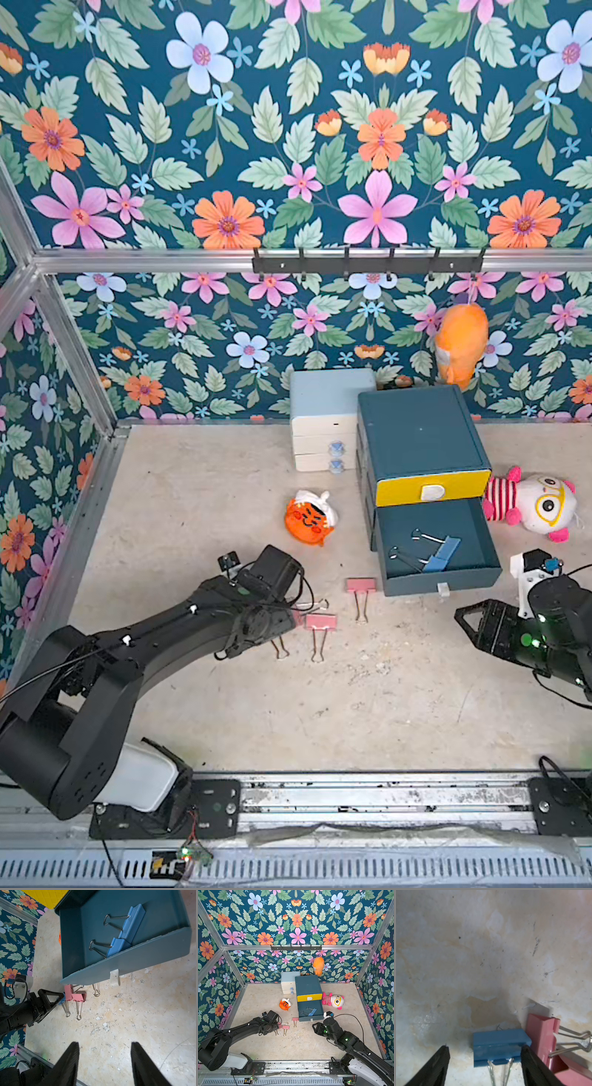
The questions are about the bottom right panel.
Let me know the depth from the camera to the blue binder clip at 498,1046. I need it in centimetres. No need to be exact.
Maybe 9 centimetres.
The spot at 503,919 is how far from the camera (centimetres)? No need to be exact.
About 10 centimetres from the camera.
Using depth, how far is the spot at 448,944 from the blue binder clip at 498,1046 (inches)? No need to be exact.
About 4 inches.
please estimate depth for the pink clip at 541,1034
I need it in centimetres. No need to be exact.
It's roughly 10 centimetres from the lens.
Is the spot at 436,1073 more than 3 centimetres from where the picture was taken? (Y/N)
Y
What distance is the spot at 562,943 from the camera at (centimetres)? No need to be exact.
11 centimetres from the camera.
